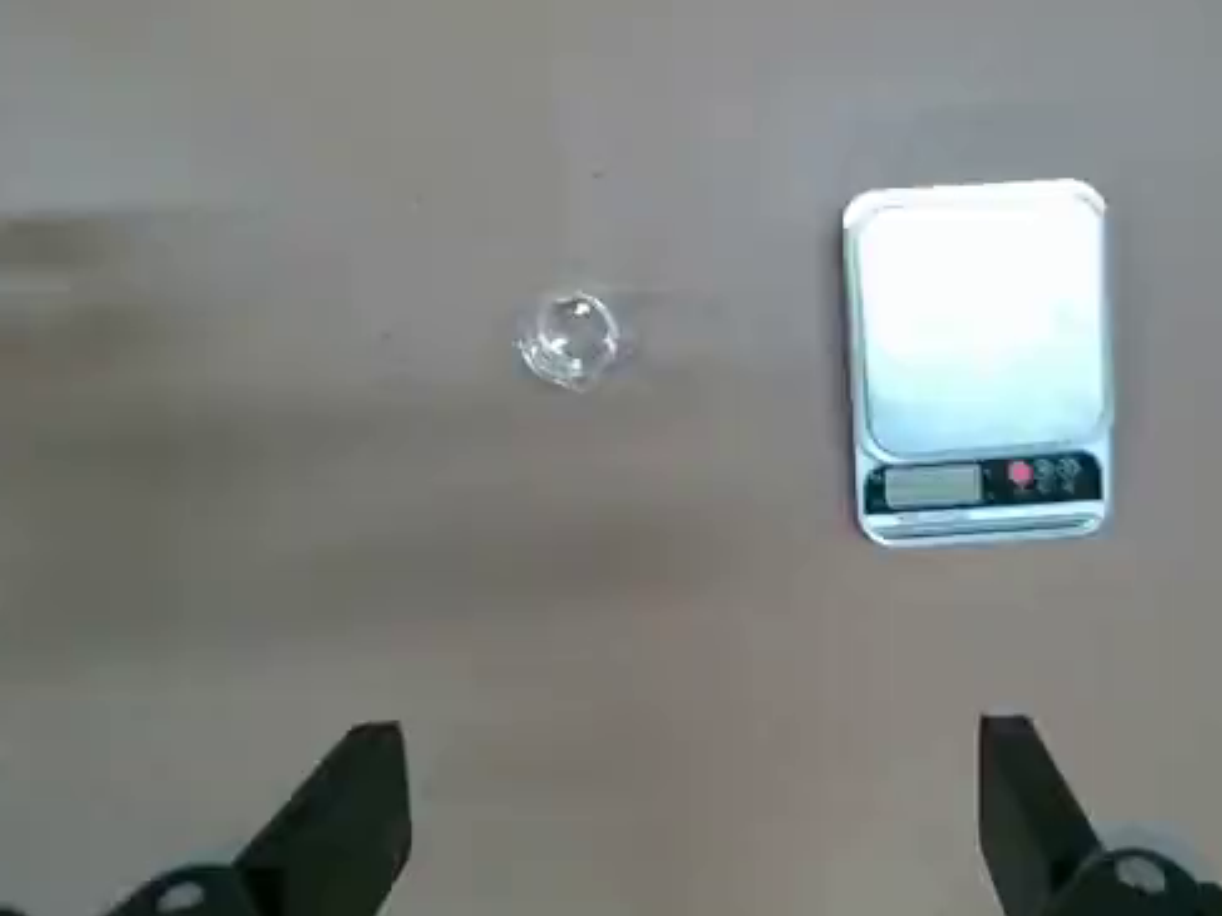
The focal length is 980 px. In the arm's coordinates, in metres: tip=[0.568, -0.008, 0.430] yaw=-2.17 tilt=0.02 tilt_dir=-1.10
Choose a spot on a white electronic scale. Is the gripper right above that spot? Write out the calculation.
White electronic scale: at (977, 355)
Where the gripper would land: (737, 405)
Offset right in the picture: about 0.133 m
Offset up in the picture: about 0.030 m
Picture right, in the arm's axes = (cos(yaw), sin(yaw)) = (cos(-2.17), sin(-2.17)) = (-0.564, -0.826)
Picture up, in the arm's axes = (-sin(yaw), cos(yaw)) = (0.826, -0.564)
Move = offset right * picture right + offset up * picture up = 0.133 * (-0.564, -0.826) + 0.030 * (0.826, -0.564) = (-0.050, -0.127) m
Goal = tip + move = (0.568, -0.008) + (-0.050, -0.127) = (0.518, -0.135) m
Distance to move = sqrt((-0.050)^2 + (-0.127)^2) = 0.136 m
Lined up (within 0.02 m)? 0.136 >= 0.02, so no
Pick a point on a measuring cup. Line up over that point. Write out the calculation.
Measuring cup: at (570, 337)
Where the gripper would land: (737, 405)
Offset right in the picture: about -0.097 m
Offset up in the picture: about 0.041 m
Picture right, in the arm's axes = (cos(yaw), sin(yaw)) = (cos(-2.17), sin(-2.17)) = (-0.564, -0.826)
Picture up, in the arm's axes = (-sin(yaw), cos(yaw)) = (0.826, -0.564)
Move = offset right * picture right + offset up * picture up = -0.097 * (-0.564, -0.826) + 0.041 * (0.826, -0.564) = (0.089, 0.057) m
Goal = tip + move = (0.568, -0.008) + (0.089, 0.057) = (0.657, 0.049) m
Distance to move = sqrt(0.089^2 + 0.057^2) = 0.106 m
Lined up to begin with (within 0.02 m)? 0.106 >= 0.02, so no
